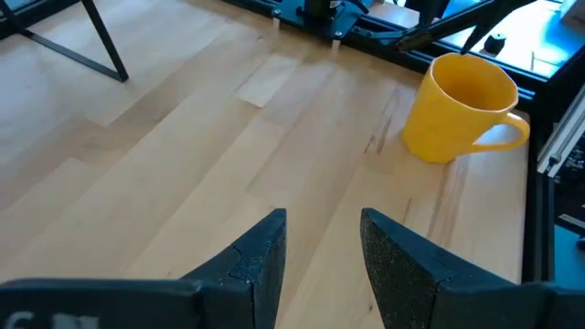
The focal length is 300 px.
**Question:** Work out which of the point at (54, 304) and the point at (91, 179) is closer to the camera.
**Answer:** The point at (54, 304)

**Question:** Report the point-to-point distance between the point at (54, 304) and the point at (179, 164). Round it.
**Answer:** 12 in

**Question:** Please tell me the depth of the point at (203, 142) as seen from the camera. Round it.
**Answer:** 14 in

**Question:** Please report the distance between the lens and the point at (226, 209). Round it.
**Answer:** 12 in

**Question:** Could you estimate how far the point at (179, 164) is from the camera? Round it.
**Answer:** 13 in

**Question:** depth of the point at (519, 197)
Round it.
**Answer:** 13 in

